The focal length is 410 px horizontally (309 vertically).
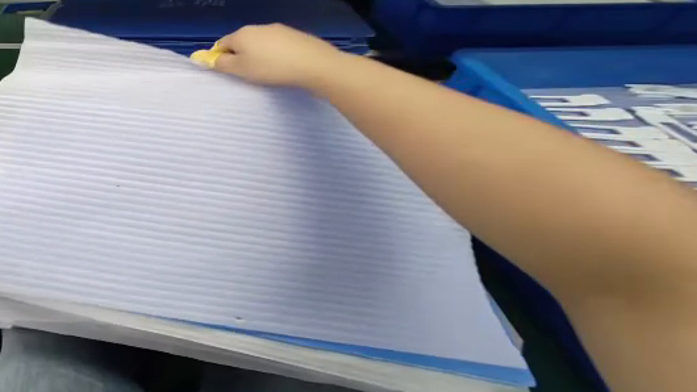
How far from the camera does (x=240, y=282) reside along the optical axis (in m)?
0.390

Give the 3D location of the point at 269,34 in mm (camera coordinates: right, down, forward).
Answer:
(-39, -174, 376)

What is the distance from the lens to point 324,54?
1.208 feet

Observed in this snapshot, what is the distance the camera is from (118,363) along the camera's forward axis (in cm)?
56.8

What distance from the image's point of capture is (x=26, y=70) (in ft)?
1.004

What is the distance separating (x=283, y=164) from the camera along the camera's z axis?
1.334ft

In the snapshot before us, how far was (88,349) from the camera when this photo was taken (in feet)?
1.822

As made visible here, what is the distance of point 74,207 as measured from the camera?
31.3 centimetres

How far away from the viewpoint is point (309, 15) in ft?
2.467

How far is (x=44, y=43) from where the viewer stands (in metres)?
0.323

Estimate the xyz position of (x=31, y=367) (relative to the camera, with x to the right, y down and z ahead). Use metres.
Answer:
(-0.334, 0.310, 0.475)

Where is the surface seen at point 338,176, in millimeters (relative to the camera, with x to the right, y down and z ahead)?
(1, -20, 431)
